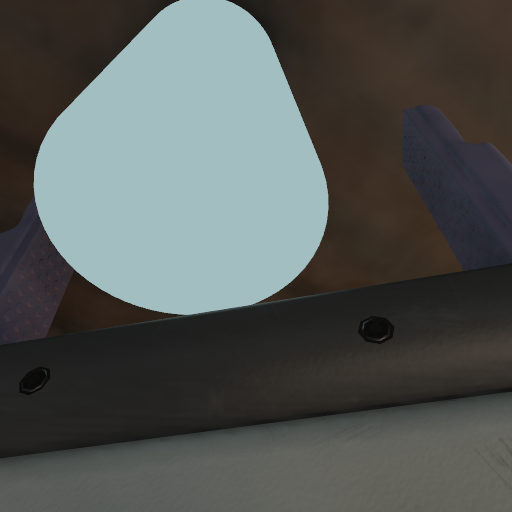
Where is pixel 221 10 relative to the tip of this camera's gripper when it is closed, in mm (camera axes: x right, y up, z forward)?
(-4, 48, -11)

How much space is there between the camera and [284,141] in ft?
0.479

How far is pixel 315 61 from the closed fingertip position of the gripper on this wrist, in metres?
0.063

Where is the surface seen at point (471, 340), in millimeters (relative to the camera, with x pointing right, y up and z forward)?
(28, -11, 56)

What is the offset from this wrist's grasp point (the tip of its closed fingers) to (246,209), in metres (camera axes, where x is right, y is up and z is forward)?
(0.003, -0.014, -0.001)

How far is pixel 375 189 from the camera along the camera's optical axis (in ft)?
0.707

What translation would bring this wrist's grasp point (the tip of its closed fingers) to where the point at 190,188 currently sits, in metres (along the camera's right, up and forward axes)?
(-0.018, -0.004, 0.013)

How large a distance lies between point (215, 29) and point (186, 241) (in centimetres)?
6.2

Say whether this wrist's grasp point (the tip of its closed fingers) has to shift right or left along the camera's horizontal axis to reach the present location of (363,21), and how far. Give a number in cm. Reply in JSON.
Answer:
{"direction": "right", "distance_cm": 4.7}

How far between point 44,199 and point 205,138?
0.100m

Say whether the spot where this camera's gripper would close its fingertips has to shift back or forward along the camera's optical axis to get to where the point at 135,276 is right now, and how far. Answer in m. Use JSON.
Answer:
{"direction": "back", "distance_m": 0.026}

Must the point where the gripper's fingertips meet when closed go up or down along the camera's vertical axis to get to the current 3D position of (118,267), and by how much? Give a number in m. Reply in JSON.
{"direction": "down", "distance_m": 0.033}

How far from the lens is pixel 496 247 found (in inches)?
3.43

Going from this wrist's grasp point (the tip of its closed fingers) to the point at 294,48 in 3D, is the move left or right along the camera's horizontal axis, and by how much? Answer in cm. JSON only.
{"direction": "right", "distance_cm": 2.2}

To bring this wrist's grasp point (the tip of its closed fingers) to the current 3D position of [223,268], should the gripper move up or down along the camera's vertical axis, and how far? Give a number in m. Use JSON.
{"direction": "down", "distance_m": 0.033}

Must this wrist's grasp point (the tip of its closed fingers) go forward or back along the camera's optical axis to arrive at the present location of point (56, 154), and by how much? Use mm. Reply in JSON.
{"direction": "back", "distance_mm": 53}

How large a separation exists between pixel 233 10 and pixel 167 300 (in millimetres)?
99

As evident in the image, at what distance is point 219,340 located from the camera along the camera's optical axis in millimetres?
64

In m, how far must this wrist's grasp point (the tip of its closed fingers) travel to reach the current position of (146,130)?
0.044

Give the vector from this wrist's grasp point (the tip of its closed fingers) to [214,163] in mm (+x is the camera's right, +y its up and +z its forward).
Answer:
(-10, 8, 27)
